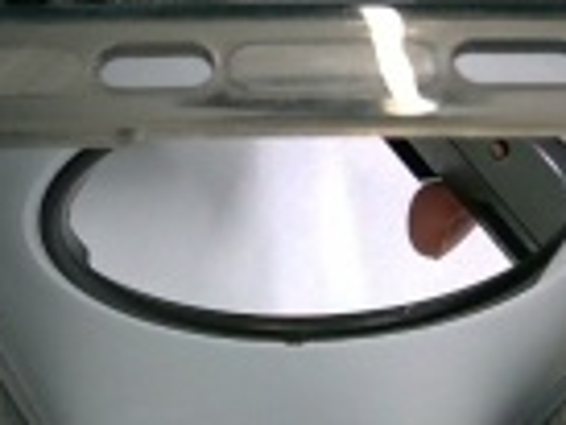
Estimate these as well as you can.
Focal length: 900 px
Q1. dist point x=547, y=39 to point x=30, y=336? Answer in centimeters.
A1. Around 5.8 centimeters, point to point.

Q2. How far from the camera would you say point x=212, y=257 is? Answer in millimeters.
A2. About 293 millimeters from the camera.

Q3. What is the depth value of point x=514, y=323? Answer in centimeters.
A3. It's about 8.9 centimeters away.

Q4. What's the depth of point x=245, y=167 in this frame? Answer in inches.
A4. That's 12.5 inches.

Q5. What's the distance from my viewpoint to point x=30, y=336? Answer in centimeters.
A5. Close to 9.0 centimeters.

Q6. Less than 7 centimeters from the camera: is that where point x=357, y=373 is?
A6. No.

